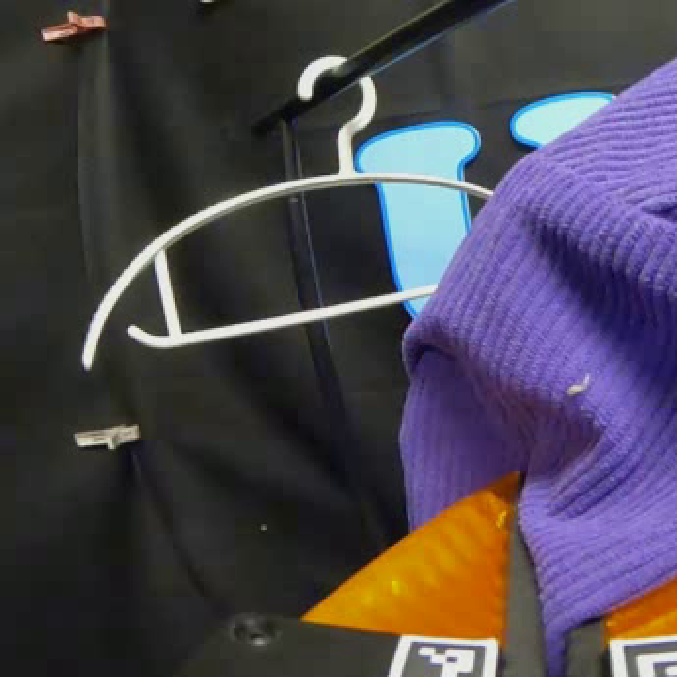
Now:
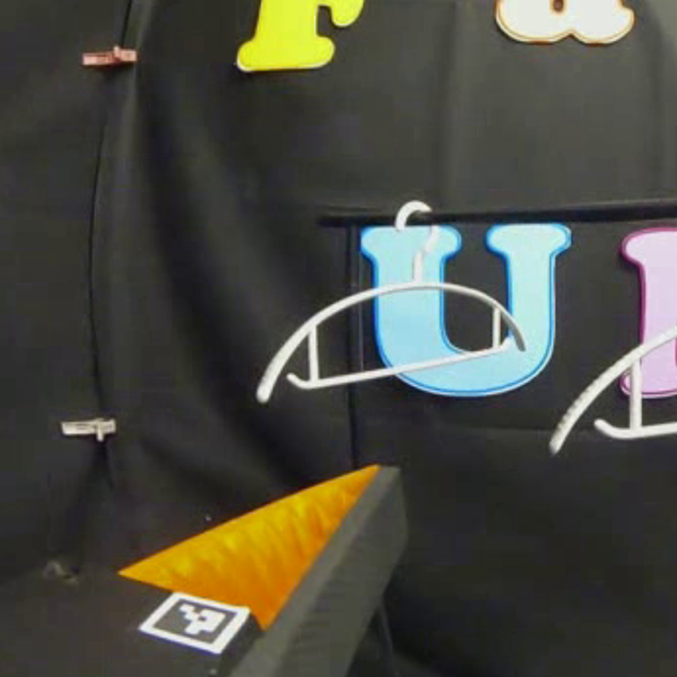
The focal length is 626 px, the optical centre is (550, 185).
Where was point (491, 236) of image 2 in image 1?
[515, 124]
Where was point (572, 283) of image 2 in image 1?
hidden
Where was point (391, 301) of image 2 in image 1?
[410, 232]
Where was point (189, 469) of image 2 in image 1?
[231, 473]
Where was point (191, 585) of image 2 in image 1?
on the gripper
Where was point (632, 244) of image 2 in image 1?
out of view
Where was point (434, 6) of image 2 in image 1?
out of view
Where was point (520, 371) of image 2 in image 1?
hidden
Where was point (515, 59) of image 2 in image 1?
out of view
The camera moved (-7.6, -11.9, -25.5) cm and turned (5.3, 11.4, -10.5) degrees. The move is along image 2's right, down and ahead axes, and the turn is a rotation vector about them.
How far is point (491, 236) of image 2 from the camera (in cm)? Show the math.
Same point in image 1: (515, 124)
Lens distortion: too large to triangulate
Depth by eye ≈ 96.1 cm
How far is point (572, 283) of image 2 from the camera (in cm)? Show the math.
Same point in image 1: hidden, so can't triangulate
Depth by eye ≈ 95.9 cm
